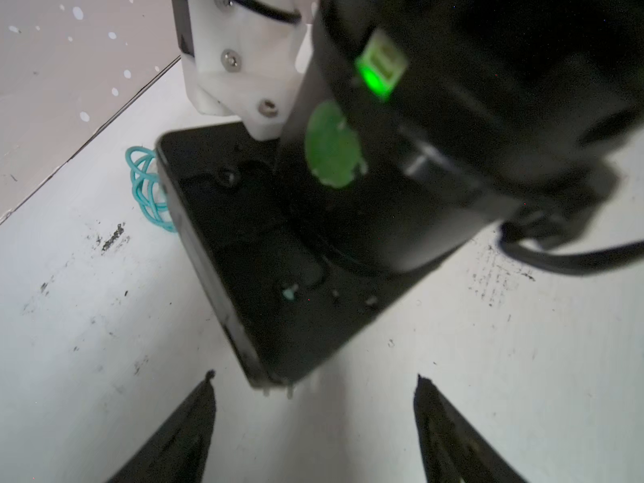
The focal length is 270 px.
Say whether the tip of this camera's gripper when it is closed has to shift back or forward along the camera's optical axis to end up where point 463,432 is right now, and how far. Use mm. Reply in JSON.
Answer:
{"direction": "back", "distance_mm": 24}

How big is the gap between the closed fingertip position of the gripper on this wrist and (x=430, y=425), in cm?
3.9

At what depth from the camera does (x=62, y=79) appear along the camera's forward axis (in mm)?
302

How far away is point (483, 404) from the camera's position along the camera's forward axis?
0.458 ft

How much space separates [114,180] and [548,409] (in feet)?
1.208

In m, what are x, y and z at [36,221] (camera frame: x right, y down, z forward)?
(-0.281, -0.018, 0.254)

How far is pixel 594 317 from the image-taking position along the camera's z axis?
0.493 ft

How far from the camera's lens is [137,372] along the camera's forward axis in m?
0.171

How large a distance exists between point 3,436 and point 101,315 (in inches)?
3.13

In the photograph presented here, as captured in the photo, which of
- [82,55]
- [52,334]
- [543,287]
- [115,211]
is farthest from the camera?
[82,55]

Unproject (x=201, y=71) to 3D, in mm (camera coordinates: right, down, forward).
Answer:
(-48, -63, 104)

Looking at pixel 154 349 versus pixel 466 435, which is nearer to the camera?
pixel 466 435

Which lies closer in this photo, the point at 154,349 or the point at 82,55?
the point at 154,349

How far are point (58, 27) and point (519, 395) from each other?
0.510 metres

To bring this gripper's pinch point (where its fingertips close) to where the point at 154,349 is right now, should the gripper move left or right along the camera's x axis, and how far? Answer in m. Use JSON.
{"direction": "left", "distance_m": 0.106}

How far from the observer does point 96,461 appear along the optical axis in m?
0.151

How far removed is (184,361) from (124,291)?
0.259ft

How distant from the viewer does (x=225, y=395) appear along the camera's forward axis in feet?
0.518

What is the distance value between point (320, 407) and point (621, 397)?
0.142m

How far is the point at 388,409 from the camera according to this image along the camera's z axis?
0.472ft

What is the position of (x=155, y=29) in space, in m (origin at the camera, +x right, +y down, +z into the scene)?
(-0.235, -0.279, 0.367)

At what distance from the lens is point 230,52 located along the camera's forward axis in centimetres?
10.5

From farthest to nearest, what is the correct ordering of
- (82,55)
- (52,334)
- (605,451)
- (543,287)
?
1. (82,55)
2. (52,334)
3. (543,287)
4. (605,451)

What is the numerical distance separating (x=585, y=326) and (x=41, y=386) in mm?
331

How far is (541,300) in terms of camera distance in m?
0.158

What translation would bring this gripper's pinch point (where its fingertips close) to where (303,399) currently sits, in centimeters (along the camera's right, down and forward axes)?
(-0.6, 3.3, 5.6)

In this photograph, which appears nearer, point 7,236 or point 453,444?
point 453,444
